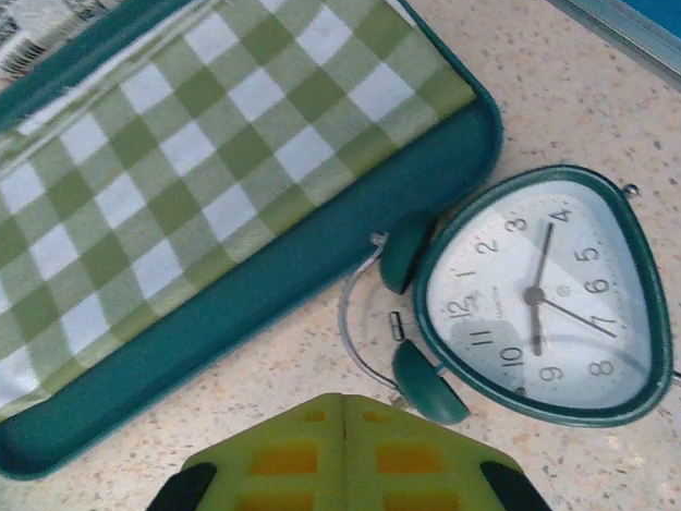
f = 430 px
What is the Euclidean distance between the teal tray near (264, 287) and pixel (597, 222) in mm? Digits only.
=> 143
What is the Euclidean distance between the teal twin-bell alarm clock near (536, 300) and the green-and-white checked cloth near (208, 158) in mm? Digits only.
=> 174
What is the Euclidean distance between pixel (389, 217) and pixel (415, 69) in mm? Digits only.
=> 73
